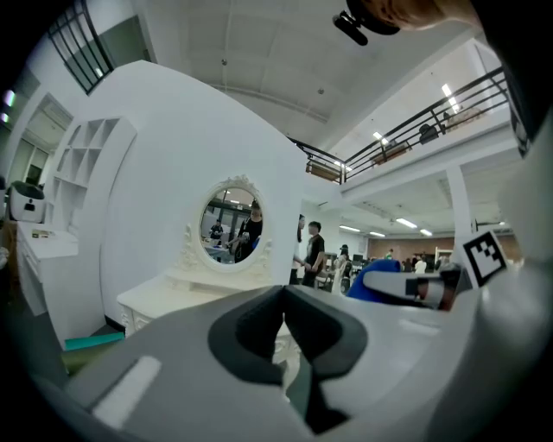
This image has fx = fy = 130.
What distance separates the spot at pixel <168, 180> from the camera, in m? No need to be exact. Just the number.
0.82
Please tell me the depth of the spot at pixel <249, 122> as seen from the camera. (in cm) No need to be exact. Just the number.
106
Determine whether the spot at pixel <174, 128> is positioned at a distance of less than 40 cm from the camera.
no
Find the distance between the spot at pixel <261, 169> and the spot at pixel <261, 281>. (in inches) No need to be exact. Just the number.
35
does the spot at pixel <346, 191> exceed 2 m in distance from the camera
yes
